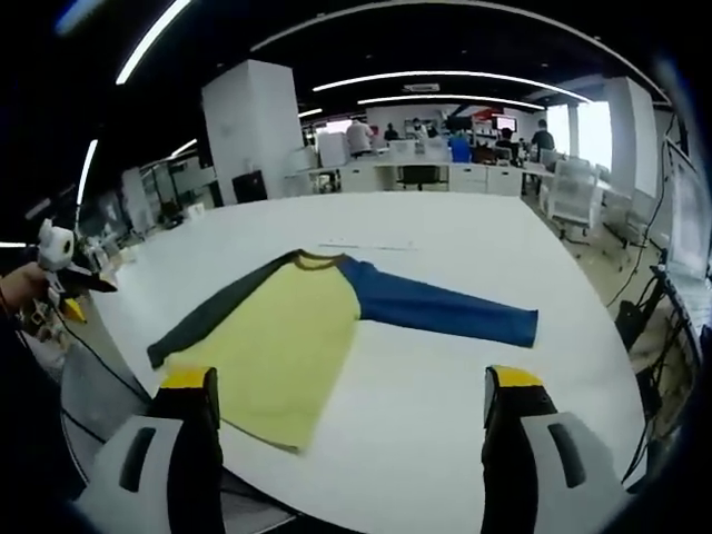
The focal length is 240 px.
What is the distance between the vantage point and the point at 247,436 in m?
0.22

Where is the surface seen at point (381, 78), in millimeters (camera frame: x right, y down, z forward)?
(701, -4502, 4223)

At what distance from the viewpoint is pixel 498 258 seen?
1.575 ft

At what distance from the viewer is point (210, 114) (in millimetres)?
2427

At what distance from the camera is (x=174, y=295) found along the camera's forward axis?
0.54 metres

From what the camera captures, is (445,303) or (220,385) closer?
(220,385)

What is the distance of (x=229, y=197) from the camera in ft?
10.12

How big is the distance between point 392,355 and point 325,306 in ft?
0.53

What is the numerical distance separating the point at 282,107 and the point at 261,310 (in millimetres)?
3381

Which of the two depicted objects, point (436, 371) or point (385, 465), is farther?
point (436, 371)

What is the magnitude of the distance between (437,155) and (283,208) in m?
1.81

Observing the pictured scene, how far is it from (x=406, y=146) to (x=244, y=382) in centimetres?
242.3

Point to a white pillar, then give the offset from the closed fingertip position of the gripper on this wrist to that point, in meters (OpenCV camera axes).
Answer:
[250,134], offset (-1.301, -1.778, 2.347)

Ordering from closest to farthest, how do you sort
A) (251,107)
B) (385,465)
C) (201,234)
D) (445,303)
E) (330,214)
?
(385,465)
(445,303)
(330,214)
(201,234)
(251,107)

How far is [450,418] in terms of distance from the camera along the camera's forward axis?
212 mm

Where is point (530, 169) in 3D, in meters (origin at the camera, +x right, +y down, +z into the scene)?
(1.824, -1.008, 1.738)

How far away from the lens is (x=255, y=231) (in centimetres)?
87.3

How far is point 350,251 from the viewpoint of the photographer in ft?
2.00
